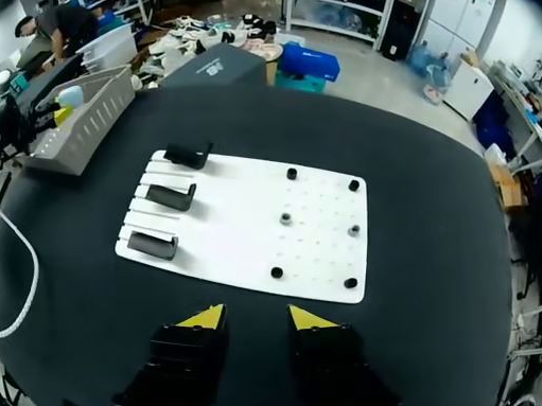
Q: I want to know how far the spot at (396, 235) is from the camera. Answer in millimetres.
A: about 254 millimetres
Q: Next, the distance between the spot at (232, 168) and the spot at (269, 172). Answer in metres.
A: about 0.047 metres
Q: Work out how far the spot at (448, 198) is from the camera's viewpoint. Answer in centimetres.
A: about 28.6 centimetres
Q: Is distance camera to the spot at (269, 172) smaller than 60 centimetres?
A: yes
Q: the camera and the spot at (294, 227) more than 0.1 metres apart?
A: yes
